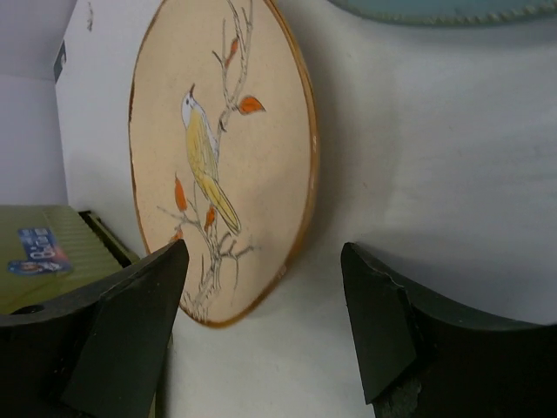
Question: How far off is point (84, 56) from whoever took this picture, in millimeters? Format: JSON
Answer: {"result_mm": 453}

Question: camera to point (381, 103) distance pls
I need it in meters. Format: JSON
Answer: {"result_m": 0.133}

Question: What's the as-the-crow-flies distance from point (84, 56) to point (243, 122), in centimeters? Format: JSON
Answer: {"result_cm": 39.6}

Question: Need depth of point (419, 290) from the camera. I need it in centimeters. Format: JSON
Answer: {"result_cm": 9.2}

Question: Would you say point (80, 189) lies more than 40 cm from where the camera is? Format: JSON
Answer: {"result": true}

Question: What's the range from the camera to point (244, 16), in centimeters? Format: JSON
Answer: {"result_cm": 16.8}

